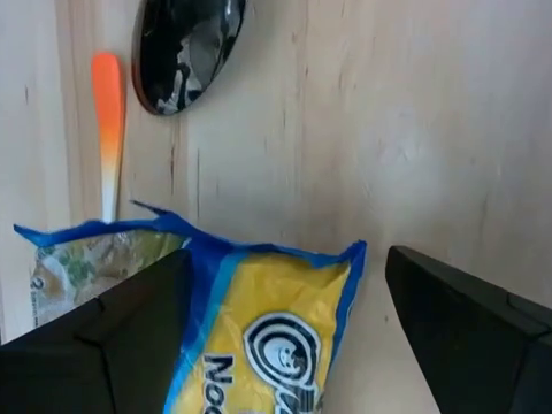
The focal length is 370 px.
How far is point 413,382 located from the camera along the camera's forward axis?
113 mm

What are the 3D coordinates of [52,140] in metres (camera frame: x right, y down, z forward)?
(-0.104, -0.031, 0.169)

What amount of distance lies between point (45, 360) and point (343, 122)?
93 mm

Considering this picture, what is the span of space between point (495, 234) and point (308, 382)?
6.2 cm

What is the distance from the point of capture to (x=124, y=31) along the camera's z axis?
0.143 m

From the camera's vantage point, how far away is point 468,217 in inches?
3.97

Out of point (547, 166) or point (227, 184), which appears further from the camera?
point (227, 184)

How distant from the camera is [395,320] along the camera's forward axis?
11.3cm

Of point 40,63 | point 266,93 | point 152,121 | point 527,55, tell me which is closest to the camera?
point 527,55

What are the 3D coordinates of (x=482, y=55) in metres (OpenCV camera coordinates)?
(0.052, -0.038, 0.095)

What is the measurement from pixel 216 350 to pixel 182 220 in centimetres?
5.4

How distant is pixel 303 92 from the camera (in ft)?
0.379

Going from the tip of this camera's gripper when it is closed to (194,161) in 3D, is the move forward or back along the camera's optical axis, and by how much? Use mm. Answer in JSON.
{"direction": "forward", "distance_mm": 27}

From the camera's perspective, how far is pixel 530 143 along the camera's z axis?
9.3cm

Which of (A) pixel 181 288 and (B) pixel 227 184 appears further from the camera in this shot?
(B) pixel 227 184

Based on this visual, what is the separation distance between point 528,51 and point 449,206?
0.041 metres

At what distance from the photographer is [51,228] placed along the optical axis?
17.8 centimetres

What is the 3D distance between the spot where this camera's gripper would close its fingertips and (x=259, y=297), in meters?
0.016

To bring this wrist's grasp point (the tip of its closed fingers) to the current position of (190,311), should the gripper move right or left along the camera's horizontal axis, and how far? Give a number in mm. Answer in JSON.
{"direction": "left", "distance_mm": 31}

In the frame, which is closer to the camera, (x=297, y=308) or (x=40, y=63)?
(x=297, y=308)

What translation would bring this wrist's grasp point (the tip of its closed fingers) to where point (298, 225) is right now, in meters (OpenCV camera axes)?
(0.000, -0.012, 0.013)

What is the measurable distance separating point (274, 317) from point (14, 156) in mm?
166

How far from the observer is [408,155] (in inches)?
4.14

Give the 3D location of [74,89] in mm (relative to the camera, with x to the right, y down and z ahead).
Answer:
(-88, -51, 159)

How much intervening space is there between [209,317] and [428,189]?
0.070m

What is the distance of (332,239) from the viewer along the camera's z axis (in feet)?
0.387

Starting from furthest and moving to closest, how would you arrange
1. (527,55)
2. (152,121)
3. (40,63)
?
(40,63)
(152,121)
(527,55)
